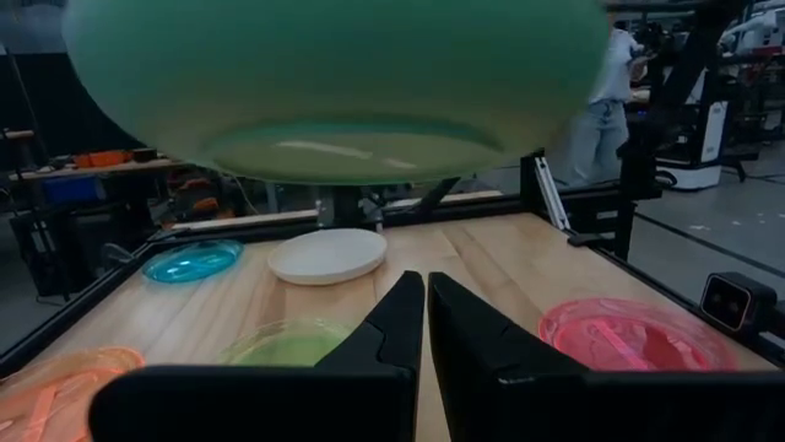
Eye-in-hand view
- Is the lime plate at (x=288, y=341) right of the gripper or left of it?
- left
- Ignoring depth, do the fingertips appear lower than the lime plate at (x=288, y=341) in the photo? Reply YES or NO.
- NO
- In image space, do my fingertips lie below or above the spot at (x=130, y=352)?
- above
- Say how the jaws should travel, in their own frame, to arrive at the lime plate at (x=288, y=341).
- left 12.7 centimeters, down 21.1 centimeters, forward 26.6 centimeters
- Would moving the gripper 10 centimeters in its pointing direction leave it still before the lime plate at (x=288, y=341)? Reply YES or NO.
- YES
